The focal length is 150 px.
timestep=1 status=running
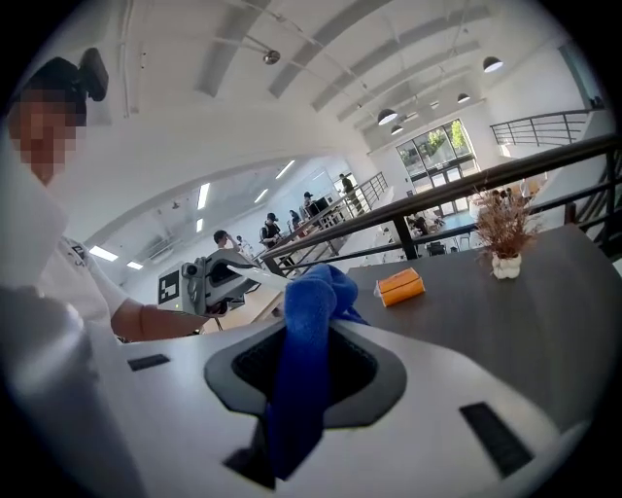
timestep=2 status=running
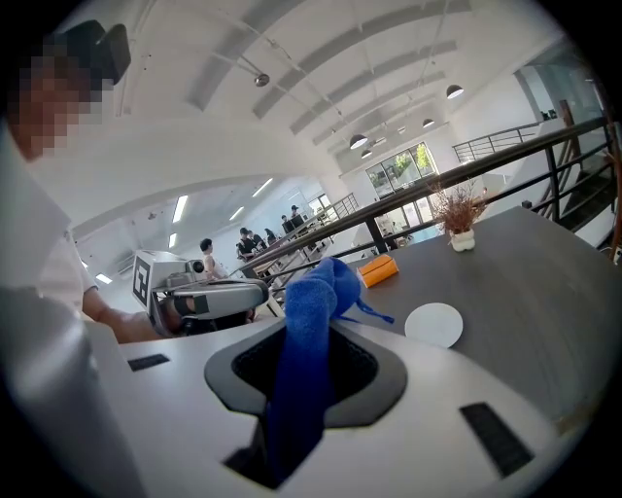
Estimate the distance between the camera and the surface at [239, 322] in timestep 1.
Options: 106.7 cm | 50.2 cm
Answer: 106.7 cm
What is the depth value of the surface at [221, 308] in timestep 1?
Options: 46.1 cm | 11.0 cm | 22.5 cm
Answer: 22.5 cm
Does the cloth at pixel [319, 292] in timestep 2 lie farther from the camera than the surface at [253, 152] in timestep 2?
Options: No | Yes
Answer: No
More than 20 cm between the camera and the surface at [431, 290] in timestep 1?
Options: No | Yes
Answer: Yes
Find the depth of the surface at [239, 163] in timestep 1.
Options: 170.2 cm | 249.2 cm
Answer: 170.2 cm
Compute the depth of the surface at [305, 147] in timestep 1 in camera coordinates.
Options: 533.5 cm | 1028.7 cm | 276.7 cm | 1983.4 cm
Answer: 276.7 cm
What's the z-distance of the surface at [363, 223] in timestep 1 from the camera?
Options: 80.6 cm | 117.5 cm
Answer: 80.6 cm
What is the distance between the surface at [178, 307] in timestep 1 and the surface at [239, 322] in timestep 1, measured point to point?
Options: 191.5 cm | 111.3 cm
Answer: 111.3 cm
